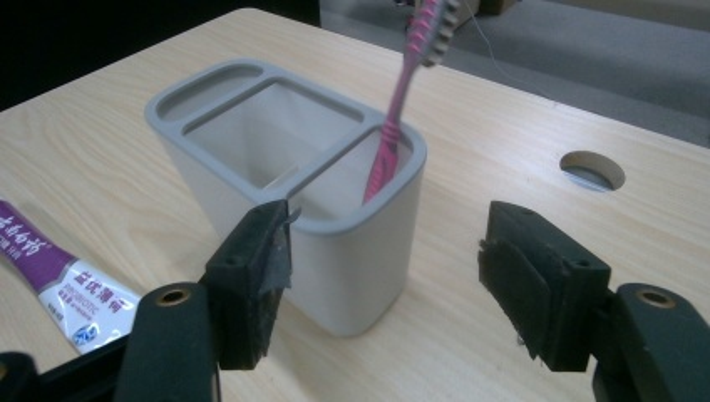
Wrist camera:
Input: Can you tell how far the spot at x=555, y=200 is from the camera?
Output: 286 mm
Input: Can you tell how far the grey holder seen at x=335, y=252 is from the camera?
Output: 146 mm
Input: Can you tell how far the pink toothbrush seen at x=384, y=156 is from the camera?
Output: 174 mm
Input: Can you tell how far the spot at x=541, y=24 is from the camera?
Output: 1848 mm
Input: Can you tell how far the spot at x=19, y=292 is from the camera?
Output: 254 mm
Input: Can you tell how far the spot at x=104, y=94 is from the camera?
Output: 419 mm
